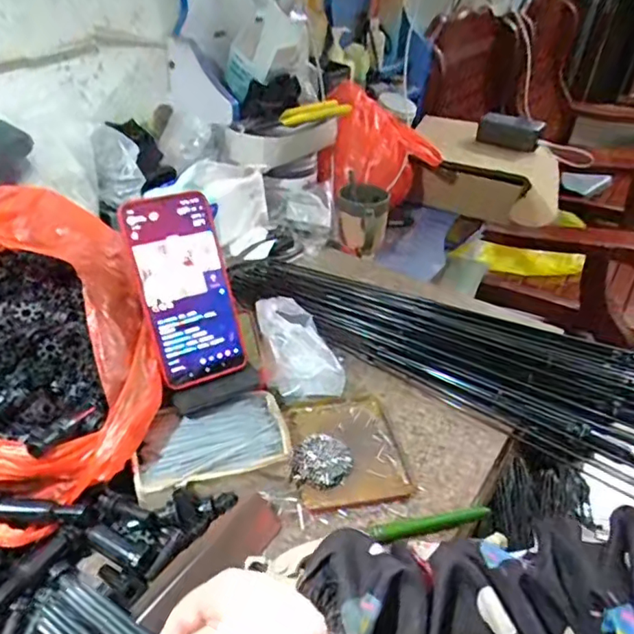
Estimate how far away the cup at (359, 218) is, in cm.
87.7
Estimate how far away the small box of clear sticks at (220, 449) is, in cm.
46.2
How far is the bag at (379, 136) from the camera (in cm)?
93.6
